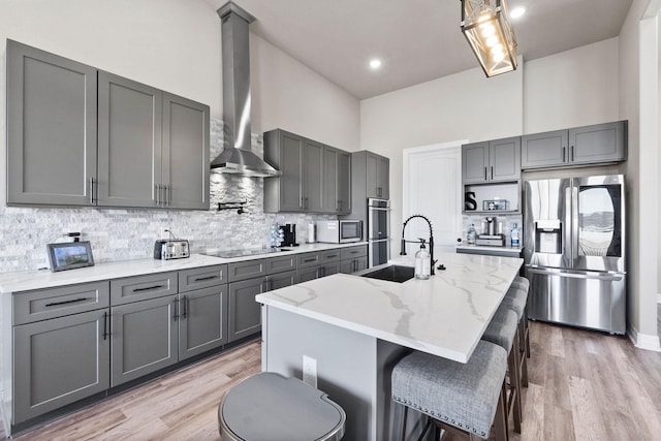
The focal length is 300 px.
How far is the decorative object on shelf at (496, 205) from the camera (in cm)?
417.6
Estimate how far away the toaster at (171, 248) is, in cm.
276.6
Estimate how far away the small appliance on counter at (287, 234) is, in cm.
412.9
